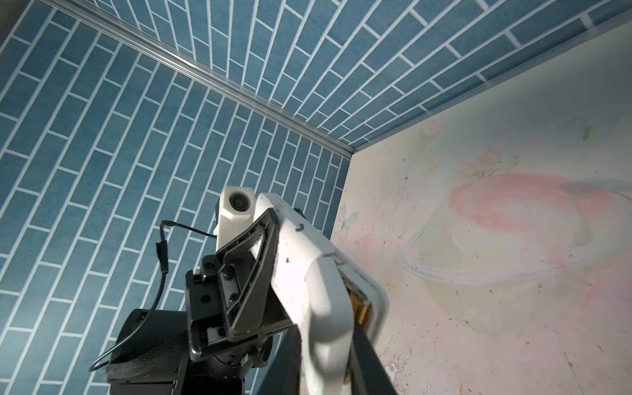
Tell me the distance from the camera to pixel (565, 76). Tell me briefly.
10.9 in.

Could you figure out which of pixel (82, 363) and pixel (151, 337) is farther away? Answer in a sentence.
Pixel (82, 363) lies farther out.

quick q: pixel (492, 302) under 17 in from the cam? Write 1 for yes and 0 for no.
1

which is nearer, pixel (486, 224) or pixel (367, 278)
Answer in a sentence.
Pixel (367, 278) is closer to the camera.

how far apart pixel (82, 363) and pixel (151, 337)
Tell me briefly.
Around 20.7 in, point to point.

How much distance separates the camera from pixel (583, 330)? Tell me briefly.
Roughly 7.9 in from the viewpoint.

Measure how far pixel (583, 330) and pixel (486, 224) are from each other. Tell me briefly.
About 5.2 in apart.

